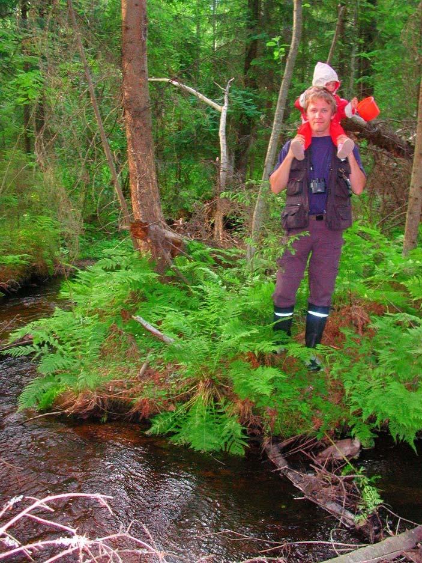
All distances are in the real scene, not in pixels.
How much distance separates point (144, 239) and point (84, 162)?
130cm

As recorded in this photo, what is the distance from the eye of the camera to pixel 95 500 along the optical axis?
140 inches

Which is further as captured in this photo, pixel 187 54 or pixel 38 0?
pixel 187 54

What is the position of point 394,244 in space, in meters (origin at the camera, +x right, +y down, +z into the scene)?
(2.76, -0.55, 6.94)

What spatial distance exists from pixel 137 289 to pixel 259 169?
1070 cm

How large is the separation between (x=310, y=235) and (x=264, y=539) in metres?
2.60

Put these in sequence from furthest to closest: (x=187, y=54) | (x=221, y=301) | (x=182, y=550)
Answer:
(x=187, y=54)
(x=221, y=301)
(x=182, y=550)

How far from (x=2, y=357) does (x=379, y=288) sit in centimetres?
495

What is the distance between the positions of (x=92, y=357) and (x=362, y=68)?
36.6 ft

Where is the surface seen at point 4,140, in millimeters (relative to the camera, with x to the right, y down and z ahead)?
(-5970, -4061, 13352)

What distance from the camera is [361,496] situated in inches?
142

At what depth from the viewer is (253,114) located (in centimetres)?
1119

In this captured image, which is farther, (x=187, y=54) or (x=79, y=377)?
(x=187, y=54)

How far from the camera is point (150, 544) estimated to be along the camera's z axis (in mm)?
3139

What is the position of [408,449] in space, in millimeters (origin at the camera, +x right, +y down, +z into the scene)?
(1871, 1587, 4375)

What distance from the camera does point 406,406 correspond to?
396cm

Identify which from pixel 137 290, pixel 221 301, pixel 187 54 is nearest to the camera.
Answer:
pixel 221 301

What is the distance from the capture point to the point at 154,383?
5.00m

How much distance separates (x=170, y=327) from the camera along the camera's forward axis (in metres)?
5.11

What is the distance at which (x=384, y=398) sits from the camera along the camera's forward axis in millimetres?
4023

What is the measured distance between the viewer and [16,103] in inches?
480

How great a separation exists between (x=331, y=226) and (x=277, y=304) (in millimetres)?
954

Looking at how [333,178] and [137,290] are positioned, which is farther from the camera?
[137,290]
